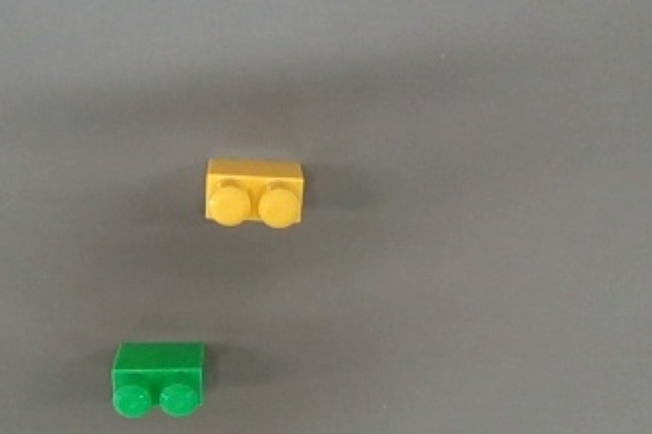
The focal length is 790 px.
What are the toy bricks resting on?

The toy bricks are resting on a plain grey surface.

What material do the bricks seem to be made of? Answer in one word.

Plastic

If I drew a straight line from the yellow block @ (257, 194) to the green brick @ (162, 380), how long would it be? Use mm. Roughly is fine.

Roughly 152 mm.

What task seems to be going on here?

The robot or gripper seems to be getting ready to pick up or arrange toy bricks, though no grasp is visible yet.

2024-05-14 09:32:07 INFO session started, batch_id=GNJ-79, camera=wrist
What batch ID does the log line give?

The log line gives the batch ID as GNJ-79.

